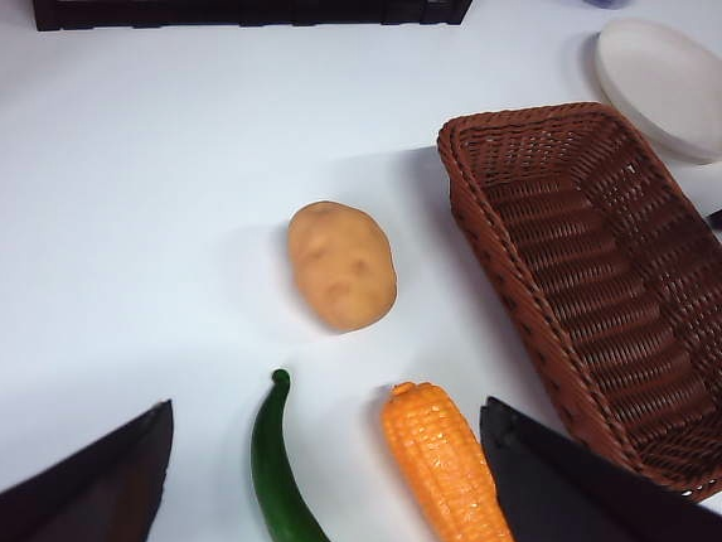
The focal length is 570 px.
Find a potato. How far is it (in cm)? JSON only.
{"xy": [343, 265], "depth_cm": 34.6}
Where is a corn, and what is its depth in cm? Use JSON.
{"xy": [456, 484], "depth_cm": 30.2}
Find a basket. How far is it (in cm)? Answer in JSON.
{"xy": [596, 279], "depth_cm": 44.9}
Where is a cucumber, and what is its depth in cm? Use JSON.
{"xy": [295, 511], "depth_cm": 28.9}
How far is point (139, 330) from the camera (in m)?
0.359
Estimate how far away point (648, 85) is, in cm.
63.3
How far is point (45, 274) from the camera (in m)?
0.361
